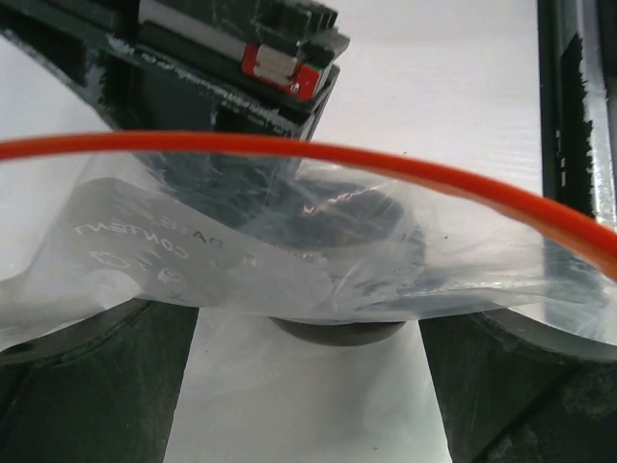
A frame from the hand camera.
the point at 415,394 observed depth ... 6.3 inches
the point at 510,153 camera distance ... 7.6 inches
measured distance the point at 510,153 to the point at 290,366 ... 6.0 inches
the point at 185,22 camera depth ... 3.7 inches
